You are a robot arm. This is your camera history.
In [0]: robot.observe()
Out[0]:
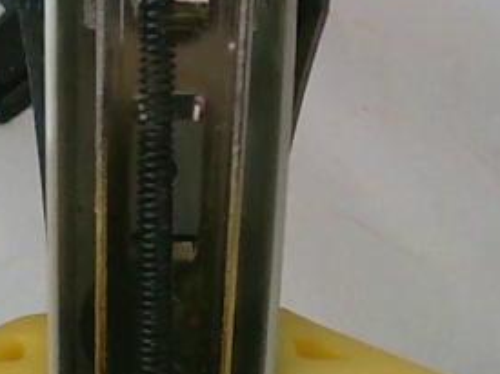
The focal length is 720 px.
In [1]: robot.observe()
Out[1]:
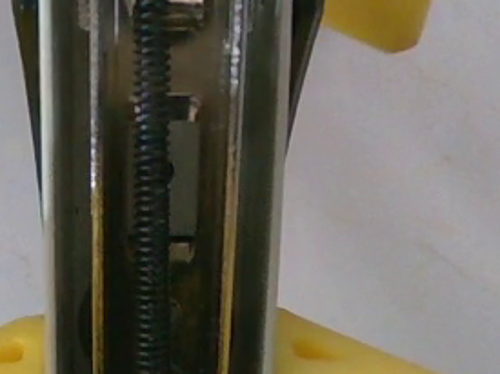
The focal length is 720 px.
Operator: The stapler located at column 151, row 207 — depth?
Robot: 6 cm
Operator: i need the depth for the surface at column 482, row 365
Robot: 25 cm
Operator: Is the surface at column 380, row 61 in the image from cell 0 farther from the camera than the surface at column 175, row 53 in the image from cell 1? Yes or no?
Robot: yes
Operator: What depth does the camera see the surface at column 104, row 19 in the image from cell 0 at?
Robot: 6 cm
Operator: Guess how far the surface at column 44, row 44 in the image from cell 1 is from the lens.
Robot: 6 cm
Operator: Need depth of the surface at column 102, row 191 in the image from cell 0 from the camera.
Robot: 6 cm
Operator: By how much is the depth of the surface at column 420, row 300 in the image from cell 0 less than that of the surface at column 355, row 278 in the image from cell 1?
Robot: 5 cm
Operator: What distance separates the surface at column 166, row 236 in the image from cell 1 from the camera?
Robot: 7 cm
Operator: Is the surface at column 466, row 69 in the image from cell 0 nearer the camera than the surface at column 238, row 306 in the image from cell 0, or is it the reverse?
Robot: the surface at column 238, row 306 in the image from cell 0
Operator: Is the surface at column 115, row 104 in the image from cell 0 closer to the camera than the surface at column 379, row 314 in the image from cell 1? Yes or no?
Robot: yes
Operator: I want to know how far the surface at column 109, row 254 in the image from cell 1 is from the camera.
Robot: 7 cm
